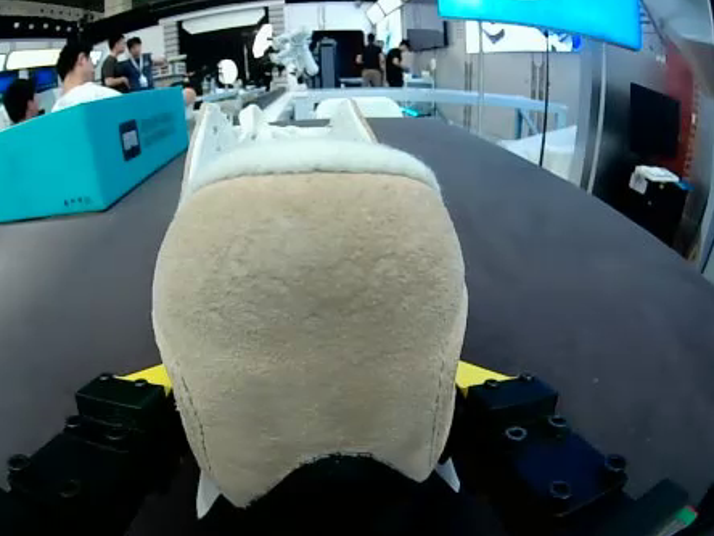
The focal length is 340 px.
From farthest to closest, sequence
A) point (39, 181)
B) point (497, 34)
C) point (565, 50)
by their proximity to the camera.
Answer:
point (497, 34), point (565, 50), point (39, 181)

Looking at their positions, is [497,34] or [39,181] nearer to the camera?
[39,181]

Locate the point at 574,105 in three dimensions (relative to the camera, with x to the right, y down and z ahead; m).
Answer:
(2.059, -1.388, 2.390)

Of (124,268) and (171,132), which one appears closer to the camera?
(124,268)

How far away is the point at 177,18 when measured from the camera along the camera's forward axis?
4.792 metres

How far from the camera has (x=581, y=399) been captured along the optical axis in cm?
13.5

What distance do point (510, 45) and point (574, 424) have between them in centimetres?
437.7

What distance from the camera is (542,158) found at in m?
1.616

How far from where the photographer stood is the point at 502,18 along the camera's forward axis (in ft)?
3.695

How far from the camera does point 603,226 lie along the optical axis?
30.4 centimetres

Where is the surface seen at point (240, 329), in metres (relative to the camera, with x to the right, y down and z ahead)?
(-0.019, 0.010, 0.053)

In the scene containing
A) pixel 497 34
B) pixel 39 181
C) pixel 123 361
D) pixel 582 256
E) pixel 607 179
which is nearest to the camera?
pixel 123 361

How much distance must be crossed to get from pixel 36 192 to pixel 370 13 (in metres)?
7.342

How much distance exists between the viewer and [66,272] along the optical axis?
216 millimetres

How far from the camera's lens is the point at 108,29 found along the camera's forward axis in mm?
4345

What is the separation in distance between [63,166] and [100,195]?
0.067 m

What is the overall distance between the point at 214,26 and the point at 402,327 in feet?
24.824

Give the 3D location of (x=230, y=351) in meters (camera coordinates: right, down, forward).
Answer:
(-0.021, 0.015, 0.054)

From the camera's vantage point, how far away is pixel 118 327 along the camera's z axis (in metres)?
0.171

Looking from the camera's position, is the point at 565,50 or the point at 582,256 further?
the point at 565,50

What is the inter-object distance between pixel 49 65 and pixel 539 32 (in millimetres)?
8445

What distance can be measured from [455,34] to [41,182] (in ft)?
18.049

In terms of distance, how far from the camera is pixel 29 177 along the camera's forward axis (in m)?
0.281
